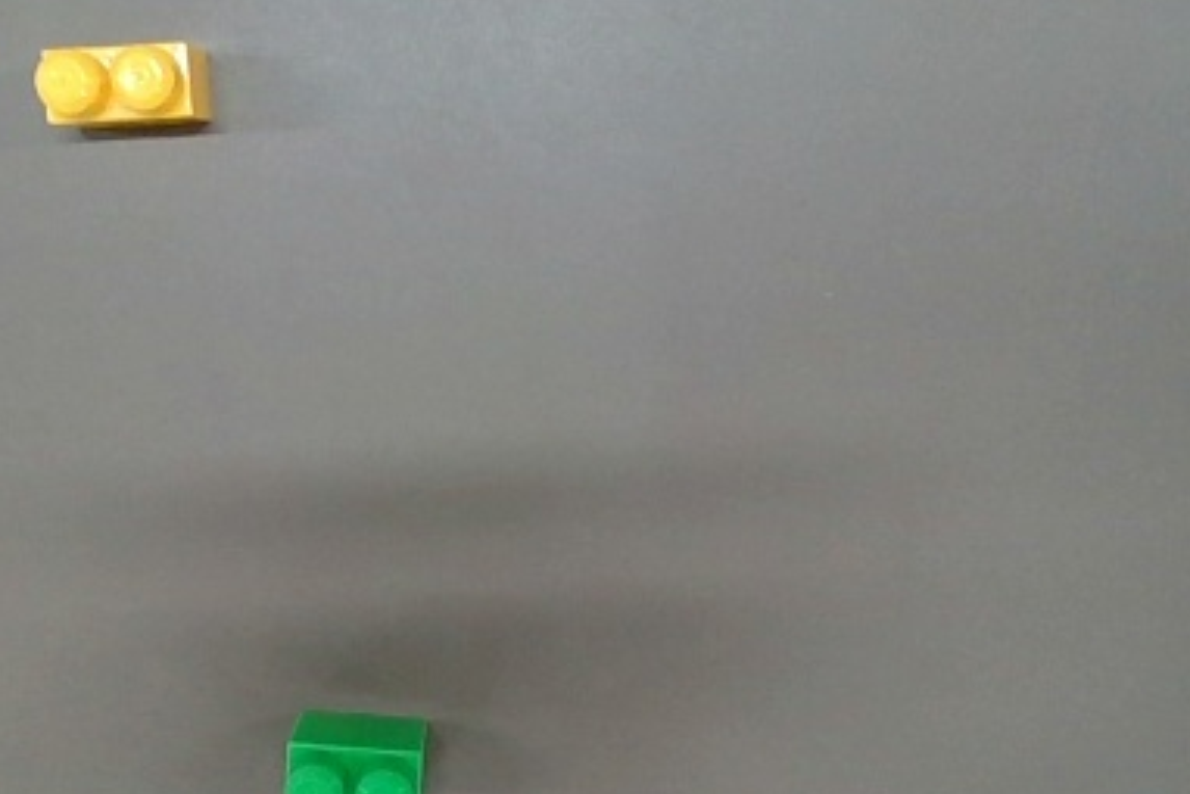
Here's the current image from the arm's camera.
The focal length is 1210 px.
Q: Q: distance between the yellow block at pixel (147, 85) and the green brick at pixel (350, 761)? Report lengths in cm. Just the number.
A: 31.1
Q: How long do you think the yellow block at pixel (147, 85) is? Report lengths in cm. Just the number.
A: 6.9
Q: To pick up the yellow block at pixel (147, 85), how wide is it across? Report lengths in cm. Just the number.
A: 3.3
